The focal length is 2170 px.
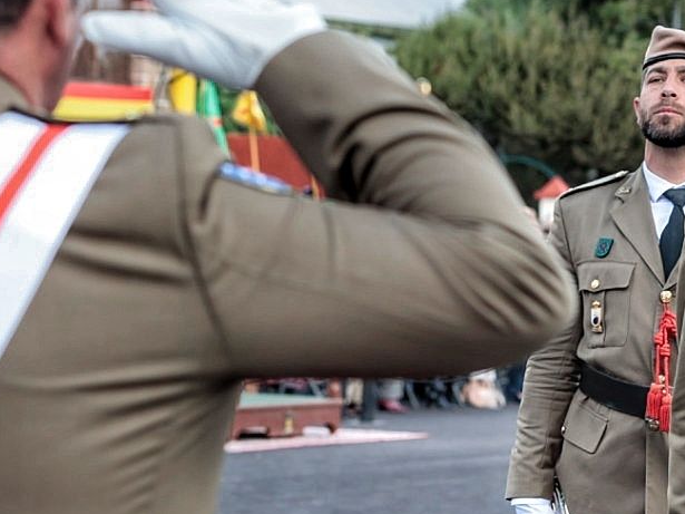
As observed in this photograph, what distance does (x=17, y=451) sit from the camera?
197 cm

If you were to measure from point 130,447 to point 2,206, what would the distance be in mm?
250

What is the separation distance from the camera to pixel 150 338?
6.56 feet

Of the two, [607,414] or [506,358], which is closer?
[506,358]

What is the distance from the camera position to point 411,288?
201 centimetres

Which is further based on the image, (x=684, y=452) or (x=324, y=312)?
(x=684, y=452)

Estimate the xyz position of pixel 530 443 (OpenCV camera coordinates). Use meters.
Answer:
(0.50, 0.49, 5.69)

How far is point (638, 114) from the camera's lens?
19.0 feet

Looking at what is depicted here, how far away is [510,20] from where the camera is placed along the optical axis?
1350 inches

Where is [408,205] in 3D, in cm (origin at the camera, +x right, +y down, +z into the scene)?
(6, -5, 205)

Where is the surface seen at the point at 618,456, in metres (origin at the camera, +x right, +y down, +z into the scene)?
(0.70, 0.51, 5.48)

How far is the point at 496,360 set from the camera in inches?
81.9

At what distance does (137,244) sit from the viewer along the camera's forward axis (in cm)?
200

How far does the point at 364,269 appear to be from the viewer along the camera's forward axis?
1998 millimetres

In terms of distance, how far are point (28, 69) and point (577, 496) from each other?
143 inches

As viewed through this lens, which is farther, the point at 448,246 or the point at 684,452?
the point at 684,452

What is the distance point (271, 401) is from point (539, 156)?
13340mm

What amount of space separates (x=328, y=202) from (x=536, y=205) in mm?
27359

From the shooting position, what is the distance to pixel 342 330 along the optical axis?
2002 millimetres

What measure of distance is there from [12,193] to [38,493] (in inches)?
10.8

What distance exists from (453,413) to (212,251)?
64.6ft
